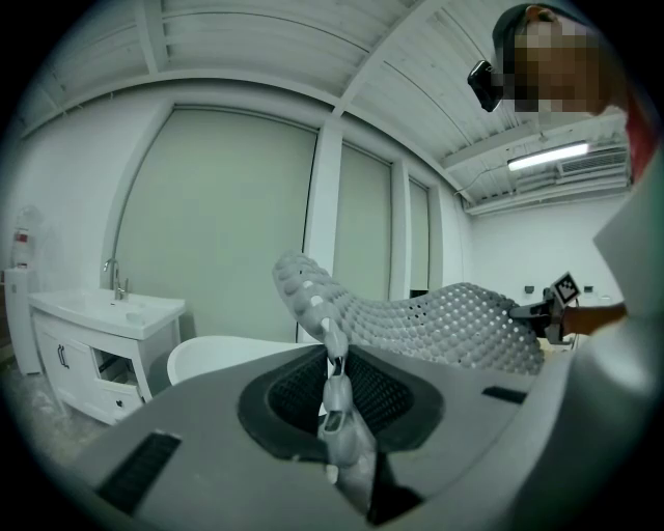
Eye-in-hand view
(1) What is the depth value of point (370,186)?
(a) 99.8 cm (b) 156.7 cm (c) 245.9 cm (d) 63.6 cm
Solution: (b)
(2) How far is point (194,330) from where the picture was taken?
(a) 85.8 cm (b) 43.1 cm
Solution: (a)
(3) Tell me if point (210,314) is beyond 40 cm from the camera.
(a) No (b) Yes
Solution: (b)
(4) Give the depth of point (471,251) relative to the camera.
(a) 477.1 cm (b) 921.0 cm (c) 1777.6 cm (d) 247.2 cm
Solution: (d)
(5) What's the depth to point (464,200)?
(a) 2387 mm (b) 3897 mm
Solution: (a)
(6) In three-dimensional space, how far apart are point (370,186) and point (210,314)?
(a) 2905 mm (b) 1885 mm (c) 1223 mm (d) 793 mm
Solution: (b)
